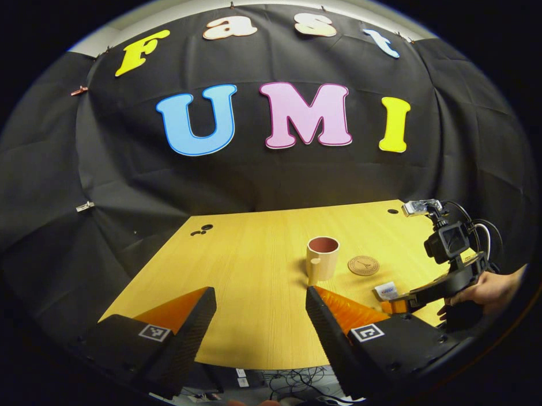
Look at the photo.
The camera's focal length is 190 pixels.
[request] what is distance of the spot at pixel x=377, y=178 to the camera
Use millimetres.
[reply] ~751 mm
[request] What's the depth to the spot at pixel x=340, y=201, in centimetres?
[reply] ~80.3 cm
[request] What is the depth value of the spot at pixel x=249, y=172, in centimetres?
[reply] ~72.8 cm
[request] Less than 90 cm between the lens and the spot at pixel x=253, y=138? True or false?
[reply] true
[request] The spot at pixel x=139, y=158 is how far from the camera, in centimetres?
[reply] ~62.5 cm
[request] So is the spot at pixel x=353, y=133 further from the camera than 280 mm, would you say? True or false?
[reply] true
